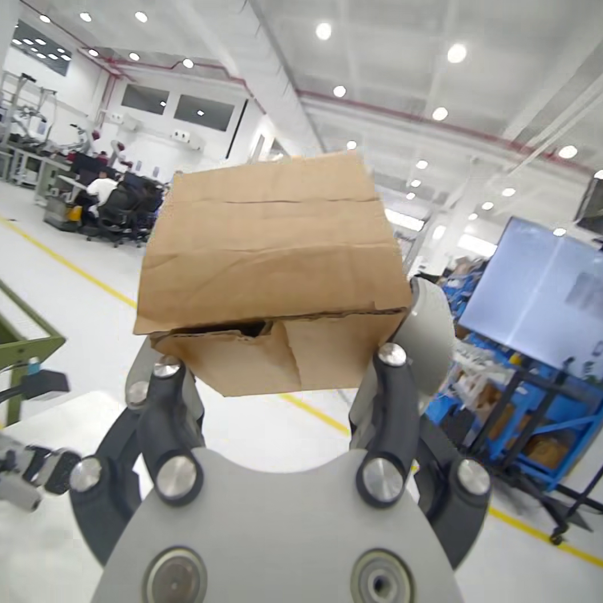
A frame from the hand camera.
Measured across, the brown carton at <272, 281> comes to 8.0 cm.
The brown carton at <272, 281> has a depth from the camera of 8.3 cm.
